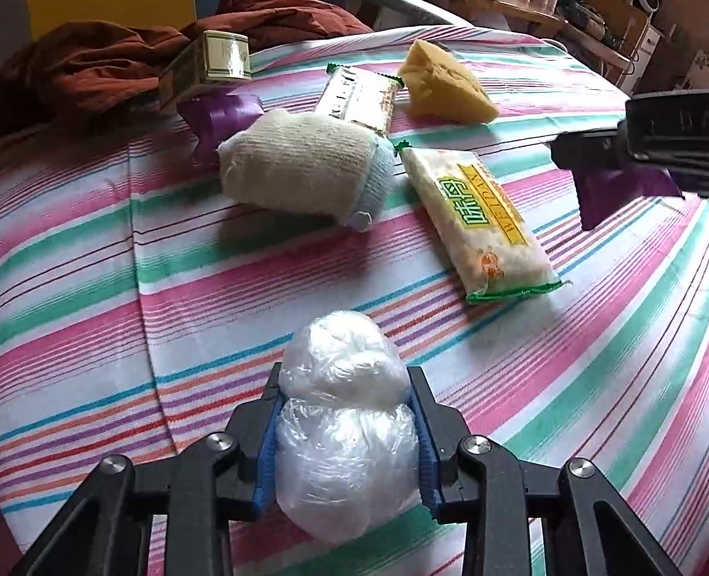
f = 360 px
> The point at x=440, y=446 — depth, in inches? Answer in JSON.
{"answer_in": 3.1}
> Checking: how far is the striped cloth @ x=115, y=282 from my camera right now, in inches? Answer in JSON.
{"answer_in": 5.4}
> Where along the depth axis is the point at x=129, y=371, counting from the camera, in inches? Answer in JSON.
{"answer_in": 4.6}
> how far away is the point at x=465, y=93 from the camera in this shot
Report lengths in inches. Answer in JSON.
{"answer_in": 8.7}
